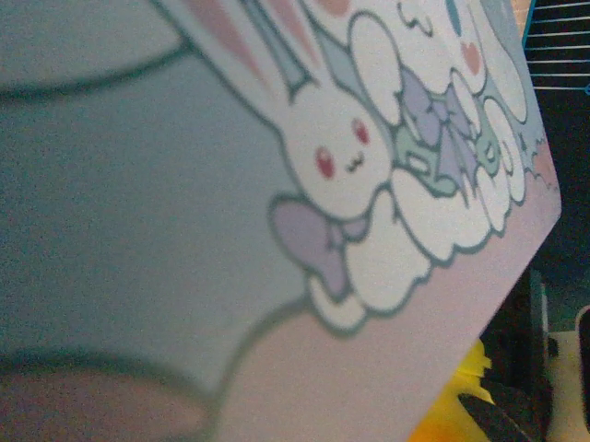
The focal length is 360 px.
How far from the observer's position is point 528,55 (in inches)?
21.63

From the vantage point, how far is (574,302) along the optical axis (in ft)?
1.863

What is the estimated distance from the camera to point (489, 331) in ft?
0.467

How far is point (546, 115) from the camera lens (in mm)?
548

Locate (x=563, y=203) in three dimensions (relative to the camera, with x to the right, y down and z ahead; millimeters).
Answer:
(419, -26, 554)

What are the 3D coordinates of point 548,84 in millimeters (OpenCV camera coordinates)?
(385, -207, 539)

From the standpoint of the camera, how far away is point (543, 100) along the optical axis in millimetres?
546

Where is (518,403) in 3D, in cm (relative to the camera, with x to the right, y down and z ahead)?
(8.3, 6.8, 13.1)

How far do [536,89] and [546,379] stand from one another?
22.04 inches

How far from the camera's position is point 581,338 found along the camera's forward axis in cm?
13.5

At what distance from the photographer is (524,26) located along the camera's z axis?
19.40 inches

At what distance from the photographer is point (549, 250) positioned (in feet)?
1.893

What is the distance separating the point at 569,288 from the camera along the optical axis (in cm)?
56.9

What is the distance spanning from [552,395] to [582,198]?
0.530 meters
